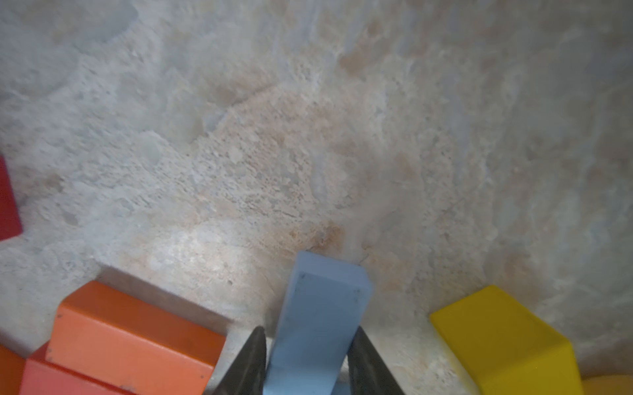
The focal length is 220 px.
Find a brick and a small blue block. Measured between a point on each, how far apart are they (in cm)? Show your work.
Brick: pixel (119, 340), depth ≈ 8.8 cm
Small blue block: pixel (328, 292), depth ≈ 7.9 cm
Offset across the image ≈ 8.4 cm
Depth offset = 8.8 - 7.9 = 0.9 cm
Total distance = √(offset across the image² + depth offset²) = √(8.4² + 0.9²) = 8.4 cm
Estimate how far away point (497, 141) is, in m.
0.081
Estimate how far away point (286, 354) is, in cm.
8.5
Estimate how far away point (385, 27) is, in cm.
7.2
